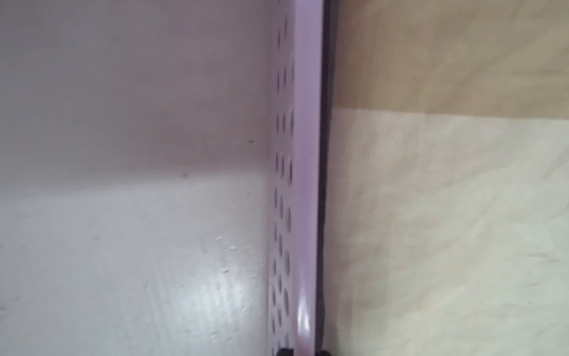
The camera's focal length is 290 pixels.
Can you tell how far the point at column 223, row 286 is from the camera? It's 6.2 inches away.
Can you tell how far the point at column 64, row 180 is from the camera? It's 5.3 inches away.
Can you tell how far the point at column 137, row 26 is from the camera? It's 5.2 inches away.
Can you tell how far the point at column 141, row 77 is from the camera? It's 5.3 inches away.
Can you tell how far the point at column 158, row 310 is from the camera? It's 6.0 inches away.
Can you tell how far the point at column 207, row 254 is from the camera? It's 6.0 inches away.
